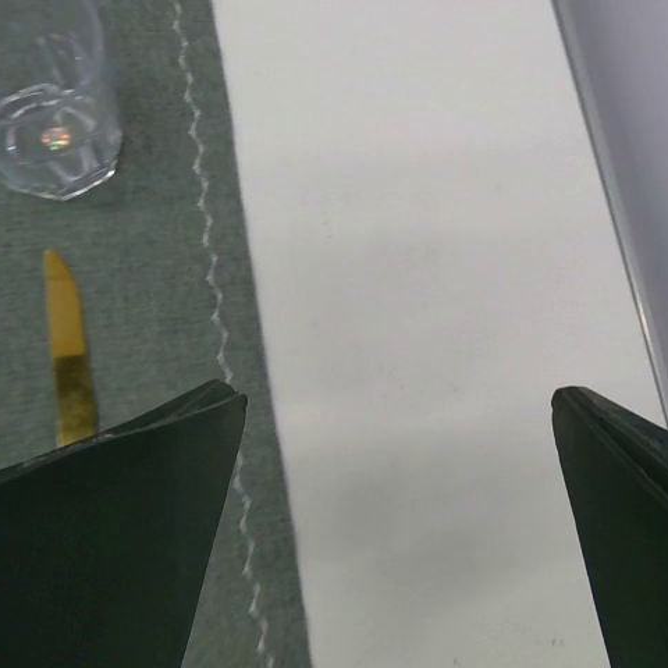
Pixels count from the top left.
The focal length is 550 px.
how far the gold-bladed knife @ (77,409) from gripper fingers
(Unit: inches) Digits only.
7.9
how far the grey placemat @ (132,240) from gripper fingers
(Unit: inches) Digits only.
8.4
